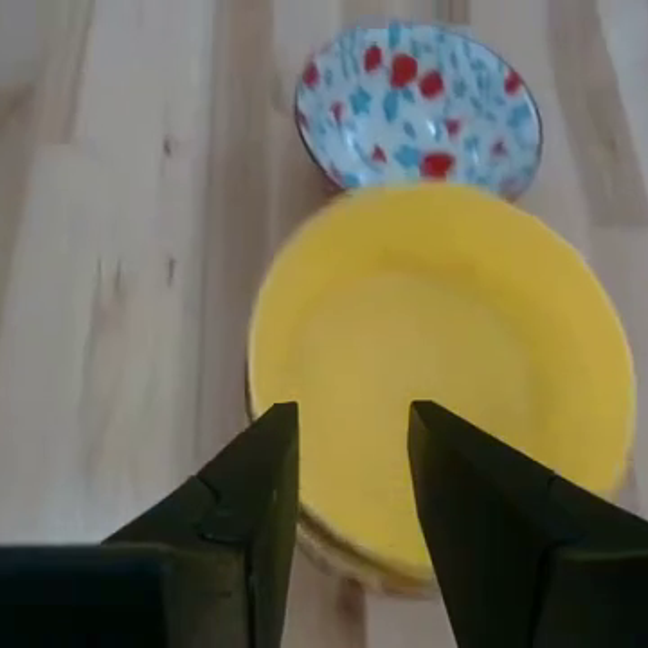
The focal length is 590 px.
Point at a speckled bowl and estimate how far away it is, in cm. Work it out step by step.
Location: (420, 108)
Edges: (295, 100), (536, 113)
Size in the image = √((536 - 295)² + (113 - 100)²) = 241 px
Actual size ≈ 12.3 cm
Depth = focal length · actual size / size in the image = 590 · 12.3 / 241 = 30.1 cm
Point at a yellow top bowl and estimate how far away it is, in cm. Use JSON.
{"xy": [449, 360], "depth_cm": 20.8}
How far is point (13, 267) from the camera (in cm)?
29.5
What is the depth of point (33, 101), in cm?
33.3
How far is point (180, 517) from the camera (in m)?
0.06
